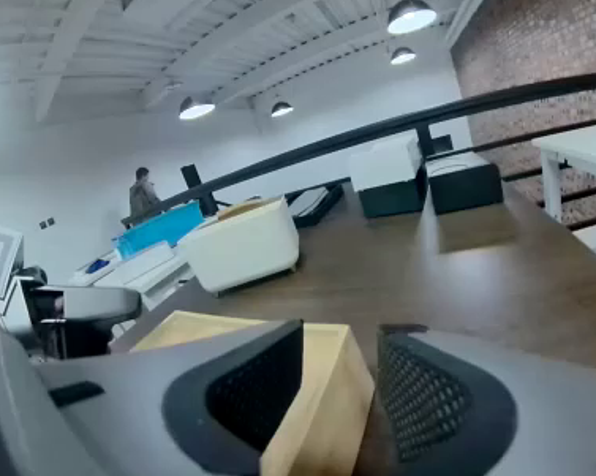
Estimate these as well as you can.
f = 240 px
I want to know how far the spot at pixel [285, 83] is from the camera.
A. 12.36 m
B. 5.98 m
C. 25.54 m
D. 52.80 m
B.
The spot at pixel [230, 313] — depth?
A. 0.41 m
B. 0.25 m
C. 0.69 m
A.
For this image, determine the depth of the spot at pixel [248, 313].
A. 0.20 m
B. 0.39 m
B.
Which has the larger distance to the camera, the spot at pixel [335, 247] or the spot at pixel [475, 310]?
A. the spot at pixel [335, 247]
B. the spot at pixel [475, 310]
A.
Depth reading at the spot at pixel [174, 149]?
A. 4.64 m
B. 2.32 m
A.
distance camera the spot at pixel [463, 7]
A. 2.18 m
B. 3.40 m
A.
